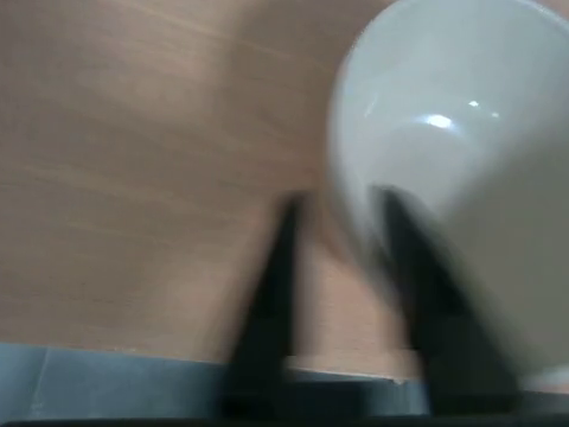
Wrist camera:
(1) Out of the spot at 43,373 and the spot at 90,295, which is closer in?
Solution: The spot at 90,295.
(2) Which has the larger distance to the camera, the spot at 80,293 or the spot at 346,304?
Solution: The spot at 346,304.
(3) I'm wondering how far the spot at 549,37 is from the spot at 80,293.
Solution: 19.2 cm.
